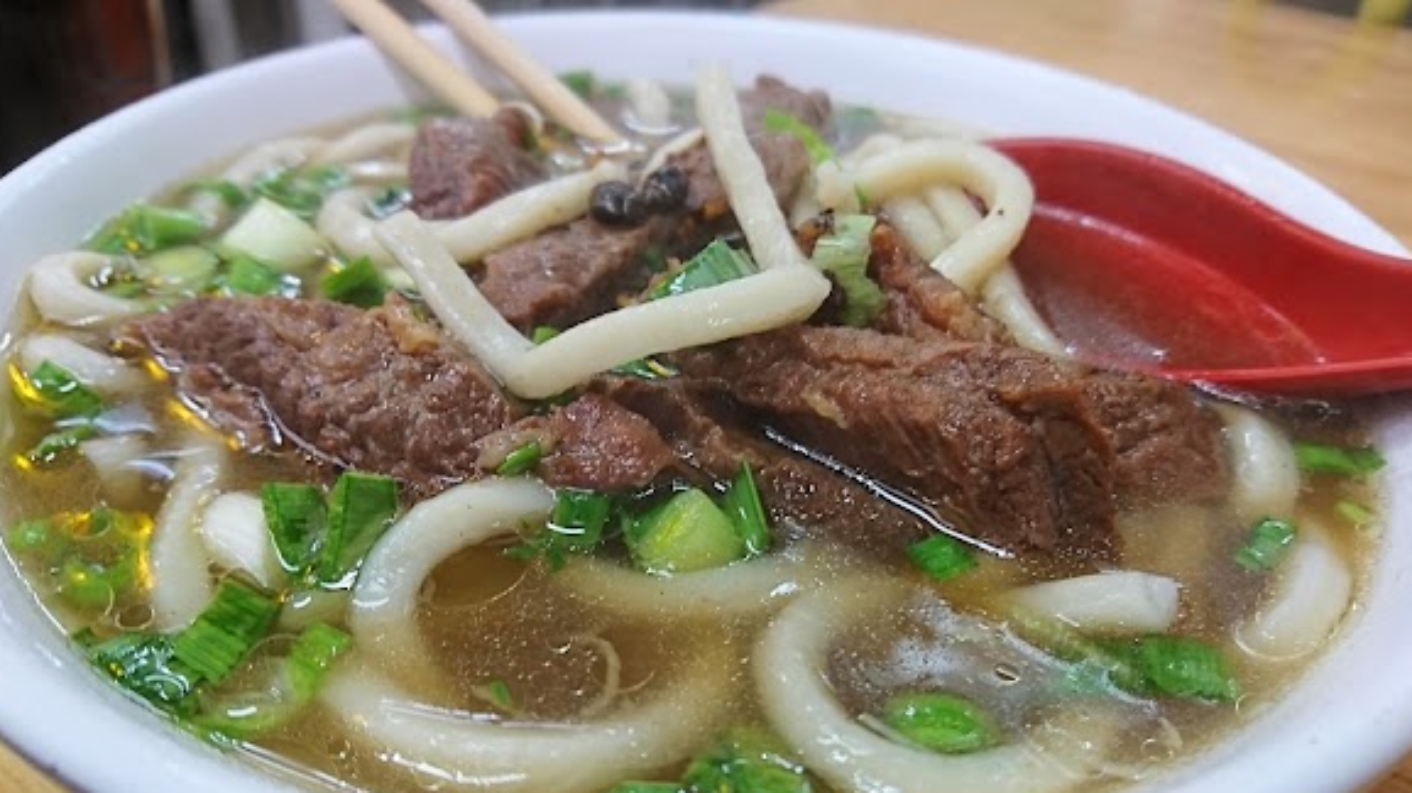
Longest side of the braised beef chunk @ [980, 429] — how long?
7.0 cm
